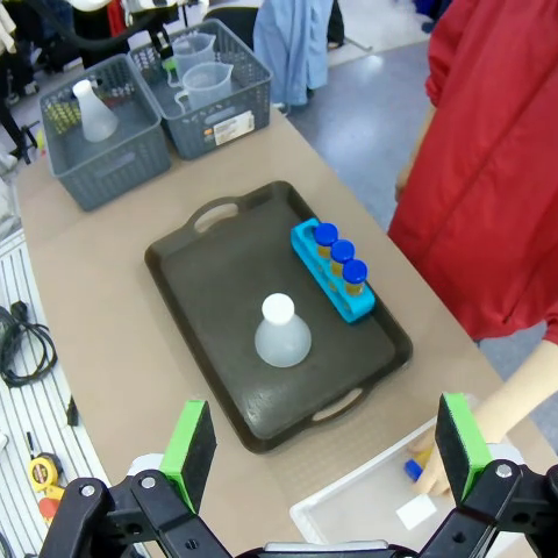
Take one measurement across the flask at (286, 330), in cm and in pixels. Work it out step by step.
True span ≈ 7.4 cm
Opposite edges: (256, 330), (309, 330)
Span in the image = 309 − 256 = 53 px
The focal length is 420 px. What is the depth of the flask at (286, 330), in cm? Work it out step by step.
Depth = focal length × true span ÷ span in the image = 420 × 7.4 ÷ 53 = 58.6 cm
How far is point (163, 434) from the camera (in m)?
0.572
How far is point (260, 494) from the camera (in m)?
0.540
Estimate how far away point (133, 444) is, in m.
0.562
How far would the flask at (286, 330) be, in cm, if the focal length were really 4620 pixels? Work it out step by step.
Depth = focal length × true span ÷ span in the image = 4620 × 7.4 ÷ 53 = 645.1 cm
